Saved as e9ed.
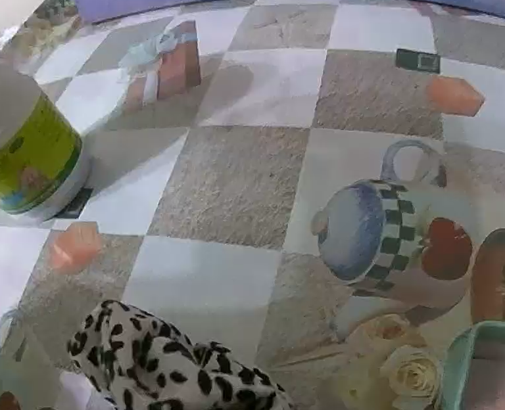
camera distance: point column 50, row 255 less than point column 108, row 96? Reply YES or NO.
YES
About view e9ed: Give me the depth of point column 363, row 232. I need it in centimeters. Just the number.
15.2
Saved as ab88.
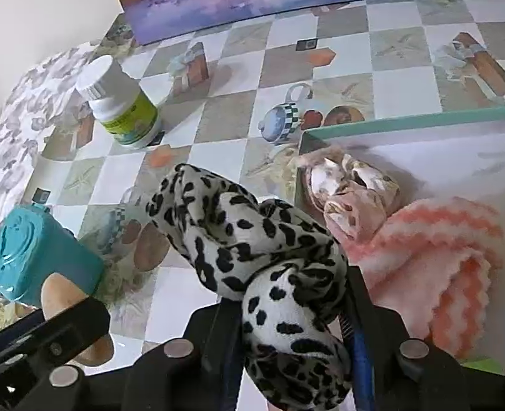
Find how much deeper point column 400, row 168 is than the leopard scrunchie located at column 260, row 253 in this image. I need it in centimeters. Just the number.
18.9
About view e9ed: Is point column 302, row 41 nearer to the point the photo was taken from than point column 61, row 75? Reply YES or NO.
YES
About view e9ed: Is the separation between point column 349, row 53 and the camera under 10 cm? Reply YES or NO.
NO
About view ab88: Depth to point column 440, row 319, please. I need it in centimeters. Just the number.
19.6
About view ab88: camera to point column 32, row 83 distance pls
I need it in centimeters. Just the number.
67.4
